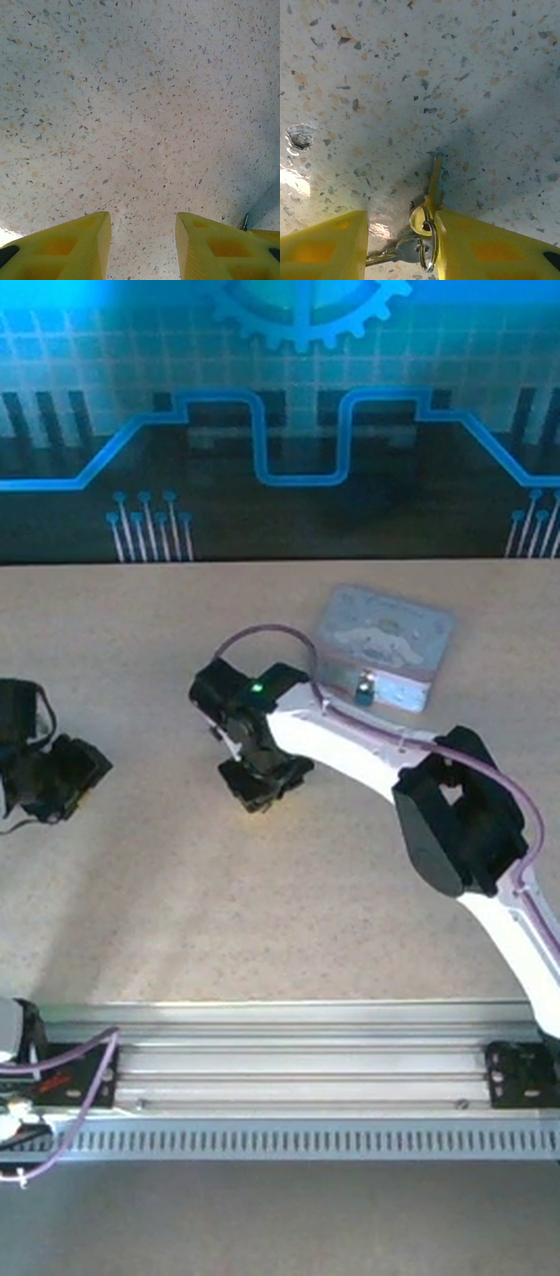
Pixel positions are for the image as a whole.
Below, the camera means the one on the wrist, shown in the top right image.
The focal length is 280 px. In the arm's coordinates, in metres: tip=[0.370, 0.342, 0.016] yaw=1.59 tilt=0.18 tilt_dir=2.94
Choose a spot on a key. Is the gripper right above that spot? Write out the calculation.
Key: pixel (409, 251)
Where the gripper would land: (400, 220)
Gap right in the picture ≈ 0.004 m
Gap up in the picture ≈ -0.013 m
Picture right, in the arm's axes = (cos(yaw), sin(yaw)) = (cos(1.59), sin(1.59)) = (-0.019, 1.000)
Picture up, in the arm's axes = (-sin(yaw), cos(yaw)) = (-1.000, -0.019)
Move = gap right * picture right + gap up * picture up = 0.004 * (-0.019, 1.000) + (-0.013) * (-1.000, -0.019) = (0.013, 0.004) m
Goal = tip + move = (0.370, 0.342) + (0.013, 0.004) = (0.383, 0.346) m
Distance to move = sqrt(0.013^2 + 0.004^2) = 0.014 m
Lined up (within 0.02 m)? 0.014 < 0.02, so yes
